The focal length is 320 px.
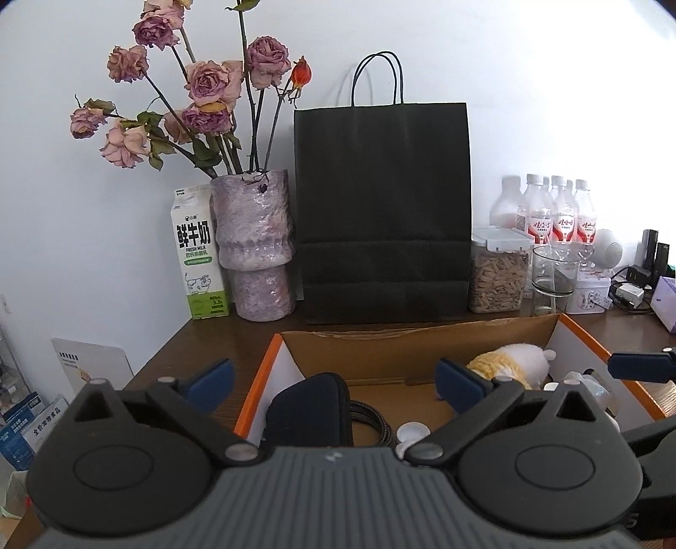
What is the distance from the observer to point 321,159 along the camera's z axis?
43.1 centimetres

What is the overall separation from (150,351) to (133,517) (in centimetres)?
83.9

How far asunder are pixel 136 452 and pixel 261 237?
1.403 feet

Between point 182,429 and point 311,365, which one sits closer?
point 182,429

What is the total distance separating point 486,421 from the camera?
0.068 meters

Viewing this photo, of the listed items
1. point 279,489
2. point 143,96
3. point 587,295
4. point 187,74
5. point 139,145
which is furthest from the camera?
point 143,96

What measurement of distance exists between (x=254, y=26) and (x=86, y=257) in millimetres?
697

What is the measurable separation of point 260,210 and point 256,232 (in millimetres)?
34

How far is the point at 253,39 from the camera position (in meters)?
0.447

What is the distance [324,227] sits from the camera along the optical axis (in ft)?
1.510

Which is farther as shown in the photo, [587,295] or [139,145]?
[587,295]

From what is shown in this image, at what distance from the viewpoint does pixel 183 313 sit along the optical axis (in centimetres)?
66.6

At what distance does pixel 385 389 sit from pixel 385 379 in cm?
1.4

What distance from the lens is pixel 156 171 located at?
563mm

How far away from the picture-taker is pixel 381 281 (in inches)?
18.61

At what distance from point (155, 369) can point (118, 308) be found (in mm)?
436

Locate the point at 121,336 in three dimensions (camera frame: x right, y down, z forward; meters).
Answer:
(-0.590, 0.148, 0.722)

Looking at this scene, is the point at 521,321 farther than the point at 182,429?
Yes

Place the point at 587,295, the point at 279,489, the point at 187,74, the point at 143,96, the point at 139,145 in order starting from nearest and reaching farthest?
the point at 279,489 → the point at 187,74 → the point at 139,145 → the point at 587,295 → the point at 143,96

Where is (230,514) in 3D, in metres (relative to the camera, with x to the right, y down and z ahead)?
(-0.017, 0.039, 0.040)

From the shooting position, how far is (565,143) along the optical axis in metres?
0.455

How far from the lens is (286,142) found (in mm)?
509

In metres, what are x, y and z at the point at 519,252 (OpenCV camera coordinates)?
(0.294, -0.048, 0.438)
